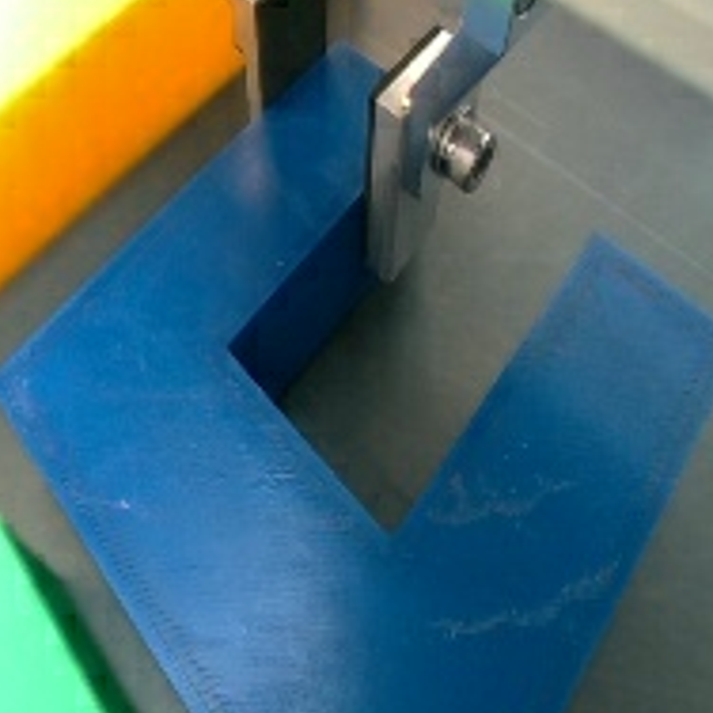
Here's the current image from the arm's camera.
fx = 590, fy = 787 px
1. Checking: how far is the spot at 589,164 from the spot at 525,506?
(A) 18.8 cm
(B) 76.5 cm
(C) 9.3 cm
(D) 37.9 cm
(C)
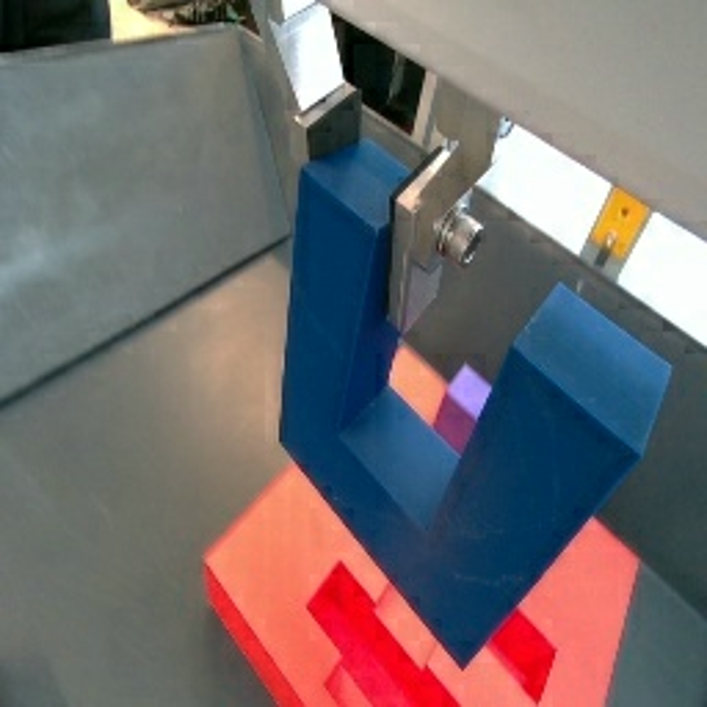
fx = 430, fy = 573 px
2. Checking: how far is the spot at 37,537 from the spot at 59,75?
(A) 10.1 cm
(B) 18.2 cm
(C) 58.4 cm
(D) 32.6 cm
(D)
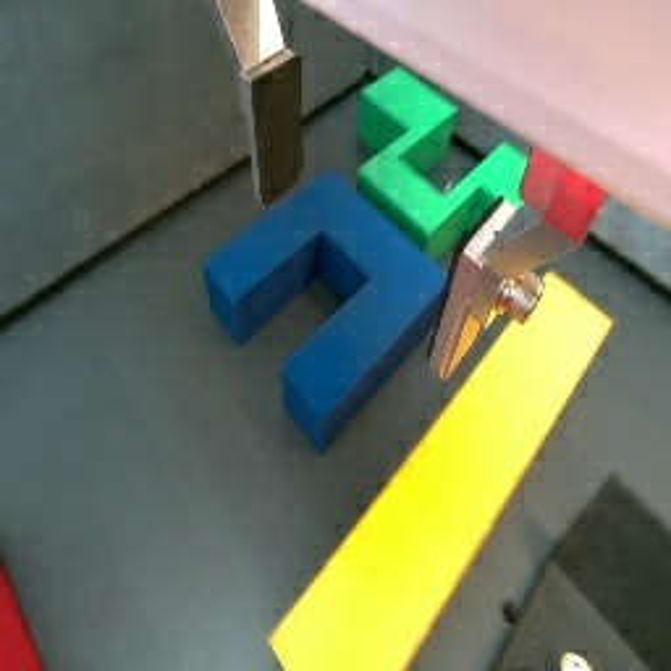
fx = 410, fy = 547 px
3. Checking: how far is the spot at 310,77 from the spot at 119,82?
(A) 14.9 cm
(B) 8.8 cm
(A)
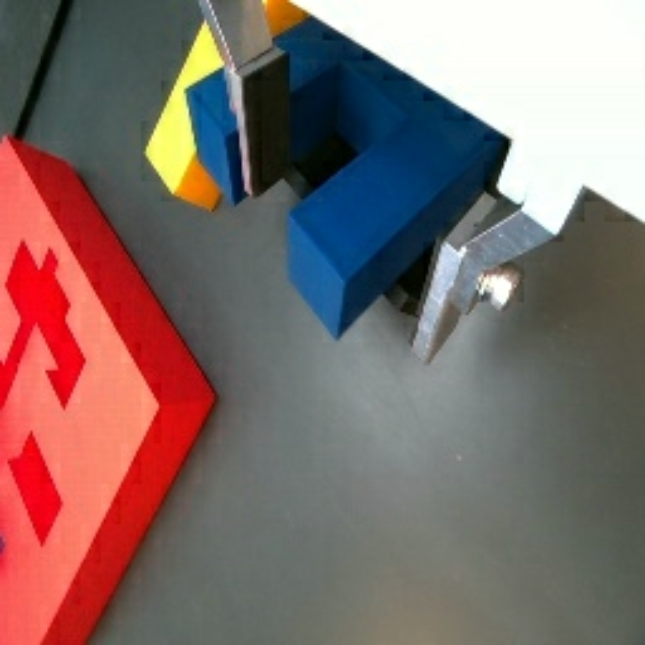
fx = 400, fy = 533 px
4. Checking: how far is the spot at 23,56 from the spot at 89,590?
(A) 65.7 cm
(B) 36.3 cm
(B)
